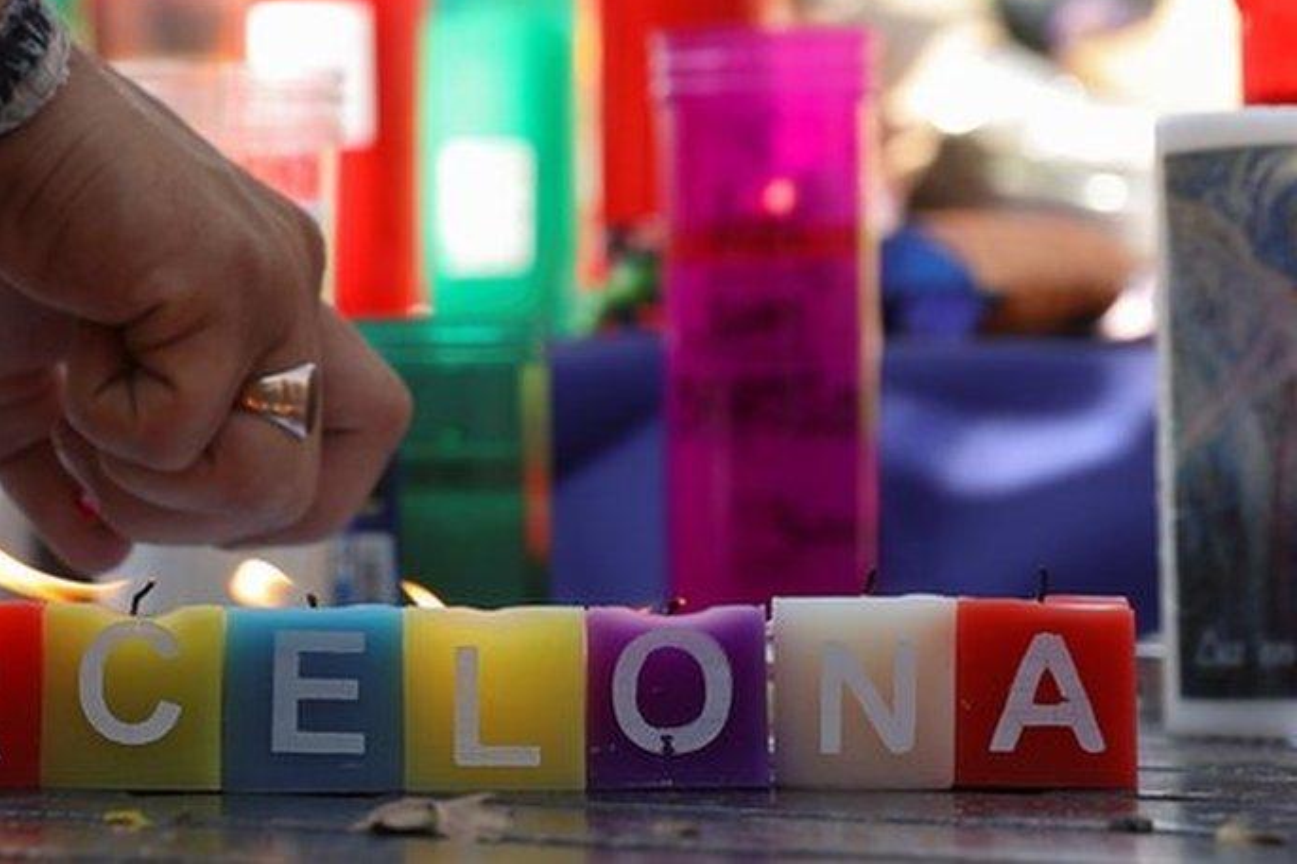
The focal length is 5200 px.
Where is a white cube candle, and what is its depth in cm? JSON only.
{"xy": [864, 692], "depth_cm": 112.4}
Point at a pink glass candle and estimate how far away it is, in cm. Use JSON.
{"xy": [768, 312], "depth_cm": 155.6}
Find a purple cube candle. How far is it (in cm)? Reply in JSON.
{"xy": [675, 700], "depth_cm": 111.5}
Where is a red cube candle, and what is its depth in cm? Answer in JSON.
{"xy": [1046, 694], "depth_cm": 112.4}
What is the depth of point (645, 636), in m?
1.11
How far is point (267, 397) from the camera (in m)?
1.19
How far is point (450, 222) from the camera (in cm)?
180.9
